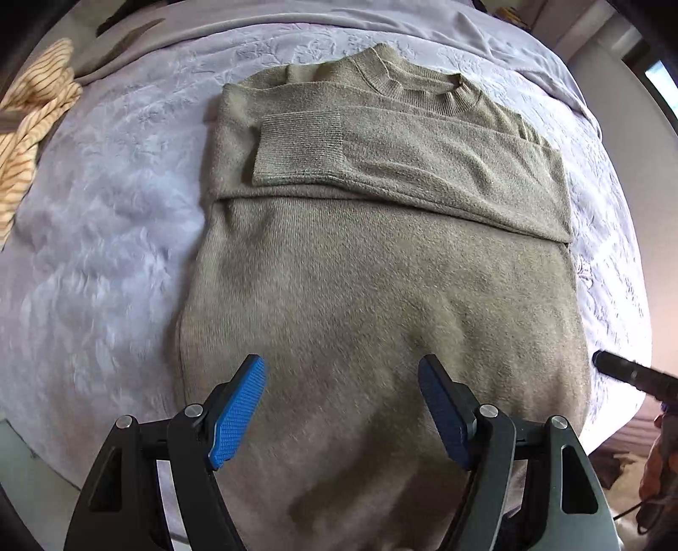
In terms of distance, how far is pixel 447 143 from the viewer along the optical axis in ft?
0.724

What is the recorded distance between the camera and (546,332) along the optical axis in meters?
0.191

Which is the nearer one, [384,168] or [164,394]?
[164,394]

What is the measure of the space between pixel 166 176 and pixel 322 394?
0.241m

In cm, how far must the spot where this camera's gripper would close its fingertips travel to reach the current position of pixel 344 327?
4.3

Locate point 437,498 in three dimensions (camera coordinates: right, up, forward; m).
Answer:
(0.073, -0.158, 0.140)

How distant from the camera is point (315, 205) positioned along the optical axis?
195mm

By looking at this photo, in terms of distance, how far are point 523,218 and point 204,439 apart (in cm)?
30.6

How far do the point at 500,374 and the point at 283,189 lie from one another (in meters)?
0.224

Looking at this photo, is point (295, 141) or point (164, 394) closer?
point (164, 394)

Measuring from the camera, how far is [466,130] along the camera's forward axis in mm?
225

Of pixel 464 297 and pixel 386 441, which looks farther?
pixel 464 297

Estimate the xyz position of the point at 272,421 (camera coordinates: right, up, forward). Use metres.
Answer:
(-0.046, -0.089, 0.156)

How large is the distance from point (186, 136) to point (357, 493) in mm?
360

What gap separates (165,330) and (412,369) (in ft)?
0.611

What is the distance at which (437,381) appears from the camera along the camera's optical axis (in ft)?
0.301

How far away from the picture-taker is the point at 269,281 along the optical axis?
6.92 inches

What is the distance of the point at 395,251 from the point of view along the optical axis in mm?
193

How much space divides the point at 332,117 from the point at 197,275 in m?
0.180

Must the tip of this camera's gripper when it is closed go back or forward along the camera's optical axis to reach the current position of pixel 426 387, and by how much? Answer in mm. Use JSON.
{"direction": "back", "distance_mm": 27}

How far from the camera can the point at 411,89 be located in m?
0.221

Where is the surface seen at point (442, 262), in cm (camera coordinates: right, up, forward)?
(8.1, 2.1, 19.6)

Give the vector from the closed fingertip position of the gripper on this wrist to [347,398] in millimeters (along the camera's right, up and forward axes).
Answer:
(5, -37, 29)

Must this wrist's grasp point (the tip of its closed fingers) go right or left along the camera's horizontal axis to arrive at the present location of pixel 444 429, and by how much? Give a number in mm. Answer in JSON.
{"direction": "right", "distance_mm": 38}

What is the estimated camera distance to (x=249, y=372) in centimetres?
9.8
